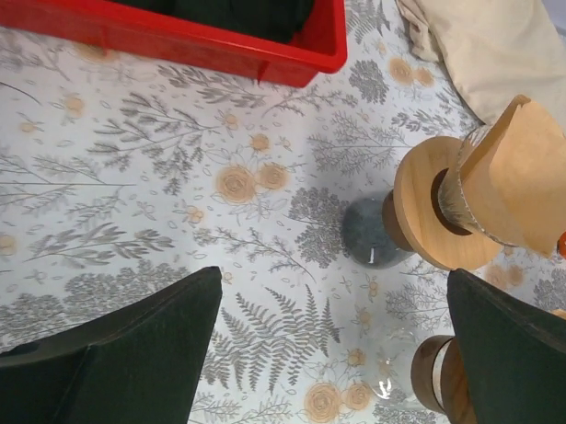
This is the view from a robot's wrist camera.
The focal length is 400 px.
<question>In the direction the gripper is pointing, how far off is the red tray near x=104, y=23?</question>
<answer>24.0 cm.</answer>
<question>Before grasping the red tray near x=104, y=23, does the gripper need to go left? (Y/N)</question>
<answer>Y.</answer>
